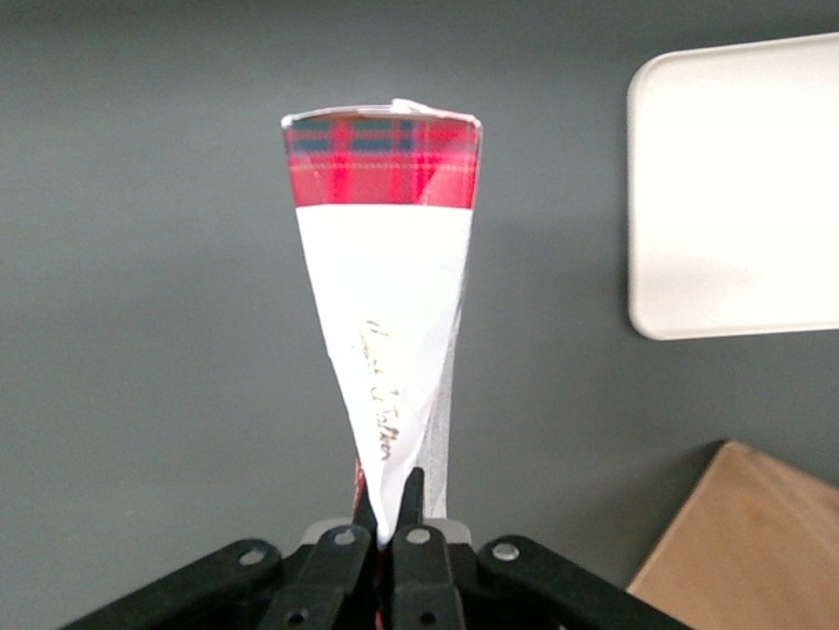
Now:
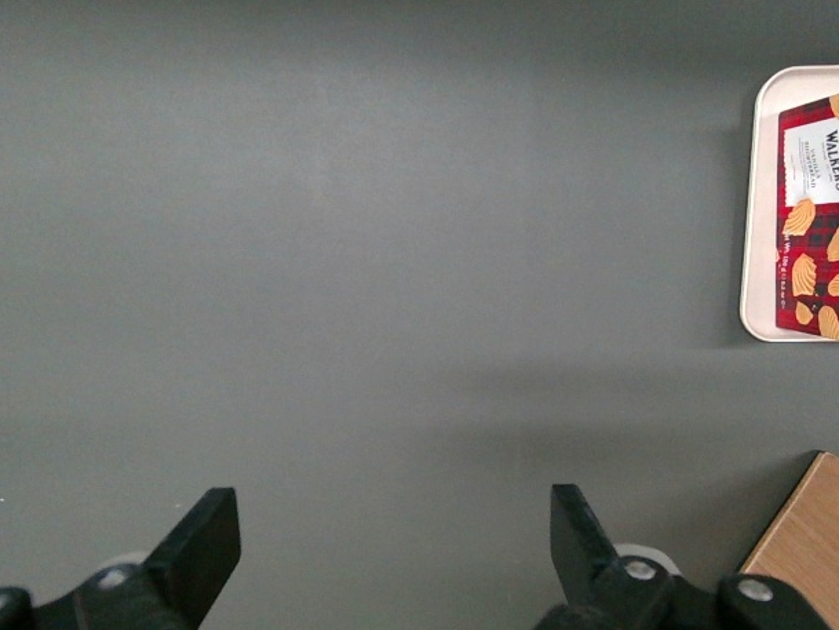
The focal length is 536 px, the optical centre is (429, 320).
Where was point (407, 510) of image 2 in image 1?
[335, 508]
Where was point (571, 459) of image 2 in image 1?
[483, 457]
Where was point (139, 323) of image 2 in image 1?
[69, 353]
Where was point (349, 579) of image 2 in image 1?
hidden
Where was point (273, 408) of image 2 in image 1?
[201, 423]
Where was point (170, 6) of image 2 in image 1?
[38, 46]
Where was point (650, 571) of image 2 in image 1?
on the gripper
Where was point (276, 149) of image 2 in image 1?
[163, 182]
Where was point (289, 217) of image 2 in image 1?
[187, 246]
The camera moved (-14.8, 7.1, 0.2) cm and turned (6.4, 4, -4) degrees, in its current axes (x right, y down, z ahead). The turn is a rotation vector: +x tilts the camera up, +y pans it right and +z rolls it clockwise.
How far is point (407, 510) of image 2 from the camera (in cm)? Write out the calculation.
Match in image 1: (335, 508)
Lens distortion: small
Corrected for the turn = (335, 508) rotated by (-6.4, -4, 4) degrees = (274, 573)
Shift in x = 274 - 407 = -133 px
Pixels from centre = 274 - 429 = -155 px
Depth = (focal length * move right - pixels from centre * move ahead) / shift = (536 * (-14.8) - (-155) * 0.2) / (-133) = (-7932.8 - (-31)) / (-133) = -7901.8 / (-133) = 59.4 cm
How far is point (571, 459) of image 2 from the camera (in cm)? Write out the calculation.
Match in image 1: (483, 457)
Lens distortion: small
Corrected for the turn = (483, 457) rotated by (-6.4, -4, 4) degrees = (435, 524)
Shift in x = 435 - 571 = -136 px
Pixels from centre = 435 - 429 = 6 px
Depth = (focal length * move right - pixels from centre * move ahead) / shift = (536 * (-14.8) - 6 * 0.2) / (-136) = (-7932.8 - 1.2) / (-136) = -7934 / (-136) = 58.3 cm
